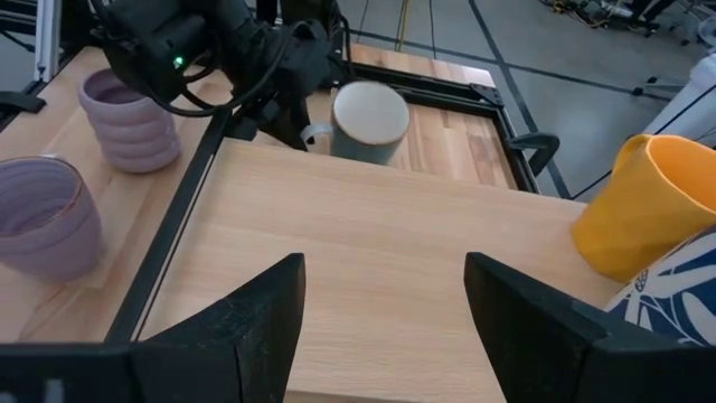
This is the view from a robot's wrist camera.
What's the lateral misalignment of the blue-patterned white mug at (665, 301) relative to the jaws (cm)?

right by 18.0 cm

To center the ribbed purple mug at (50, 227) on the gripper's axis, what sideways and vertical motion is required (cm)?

left by 26.0 cm / down by 6.7 cm

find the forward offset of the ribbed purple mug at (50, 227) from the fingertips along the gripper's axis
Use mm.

172 mm

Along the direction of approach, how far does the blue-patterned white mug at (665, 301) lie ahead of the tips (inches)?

3.5 in

